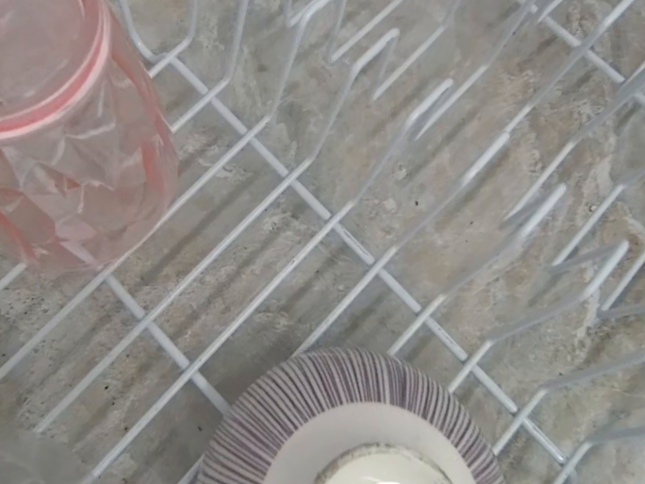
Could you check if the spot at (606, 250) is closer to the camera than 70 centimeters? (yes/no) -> Yes
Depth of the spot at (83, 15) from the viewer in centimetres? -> Approximately 17.8 centimeters
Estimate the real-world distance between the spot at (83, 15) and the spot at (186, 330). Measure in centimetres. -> Approximately 13.3 centimeters
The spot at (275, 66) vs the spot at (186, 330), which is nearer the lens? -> The spot at (186, 330)
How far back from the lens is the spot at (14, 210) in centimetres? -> Approximately 19.7 centimeters
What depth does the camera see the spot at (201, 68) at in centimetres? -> Approximately 30.3 centimeters
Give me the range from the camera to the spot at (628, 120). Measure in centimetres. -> Approximately 32.8 centimeters
